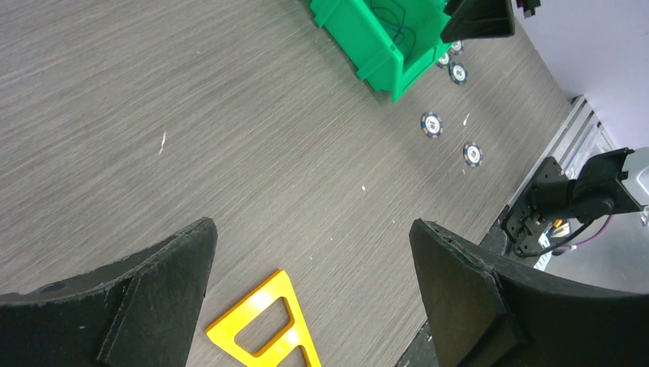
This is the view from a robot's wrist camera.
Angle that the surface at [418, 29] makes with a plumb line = 0°
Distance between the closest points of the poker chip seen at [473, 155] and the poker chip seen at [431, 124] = 5.0 centimeters
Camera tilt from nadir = 27°
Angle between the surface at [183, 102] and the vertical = 90°
